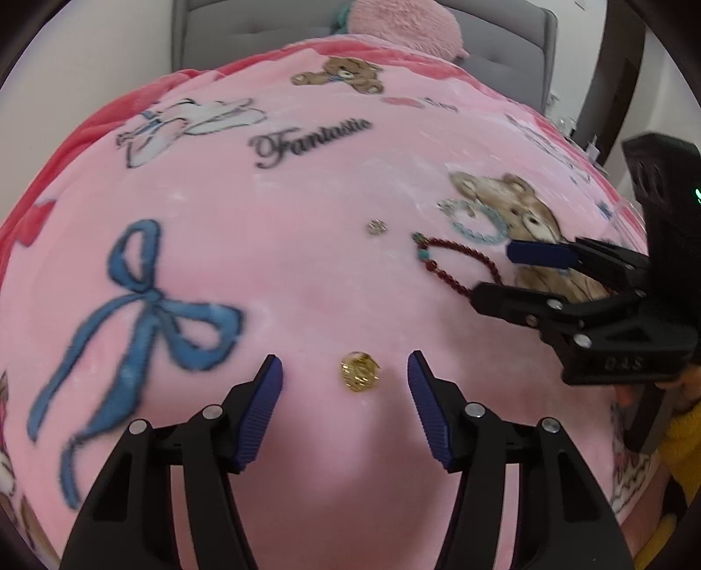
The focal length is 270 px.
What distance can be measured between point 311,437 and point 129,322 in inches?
4.63

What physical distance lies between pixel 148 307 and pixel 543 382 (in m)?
0.242

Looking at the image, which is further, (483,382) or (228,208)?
(228,208)

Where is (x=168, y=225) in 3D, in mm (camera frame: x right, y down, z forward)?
(-131, -51, 162)

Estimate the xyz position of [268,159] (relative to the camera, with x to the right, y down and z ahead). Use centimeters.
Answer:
(-7.4, -12.7, 22.3)

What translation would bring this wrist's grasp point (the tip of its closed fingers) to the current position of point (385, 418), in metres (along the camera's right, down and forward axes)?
(0.018, 0.023, -0.014)

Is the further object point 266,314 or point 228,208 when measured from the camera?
point 228,208

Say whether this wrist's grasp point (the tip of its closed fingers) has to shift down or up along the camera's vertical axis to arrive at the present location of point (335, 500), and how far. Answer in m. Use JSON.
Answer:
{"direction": "down", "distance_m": 0.052}

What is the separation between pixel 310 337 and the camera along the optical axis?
0.137 m

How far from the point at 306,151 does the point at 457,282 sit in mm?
189

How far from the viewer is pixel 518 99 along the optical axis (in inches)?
27.99

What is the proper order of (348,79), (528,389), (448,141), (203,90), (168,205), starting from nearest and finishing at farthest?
1. (528,389)
2. (168,205)
3. (448,141)
4. (203,90)
5. (348,79)

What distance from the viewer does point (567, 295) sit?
17.1 cm

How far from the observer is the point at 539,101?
709 millimetres

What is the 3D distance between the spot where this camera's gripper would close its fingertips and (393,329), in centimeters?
3.5

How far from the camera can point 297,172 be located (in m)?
0.219

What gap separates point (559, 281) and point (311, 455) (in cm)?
22.8

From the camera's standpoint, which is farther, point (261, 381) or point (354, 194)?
point (354, 194)

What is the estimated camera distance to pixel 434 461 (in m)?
0.103

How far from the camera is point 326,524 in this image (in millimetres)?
82

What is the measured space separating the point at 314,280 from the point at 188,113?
34.9 centimetres

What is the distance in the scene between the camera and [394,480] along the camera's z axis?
0.097m

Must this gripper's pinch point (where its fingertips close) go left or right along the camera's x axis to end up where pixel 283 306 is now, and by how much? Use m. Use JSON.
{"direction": "left", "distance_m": 0.035}

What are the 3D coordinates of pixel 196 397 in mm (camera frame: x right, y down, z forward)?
(-69, 47, 103)

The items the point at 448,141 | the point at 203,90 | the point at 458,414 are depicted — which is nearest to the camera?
the point at 458,414

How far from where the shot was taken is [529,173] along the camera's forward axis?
298 millimetres

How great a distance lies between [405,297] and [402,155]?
0.184 meters
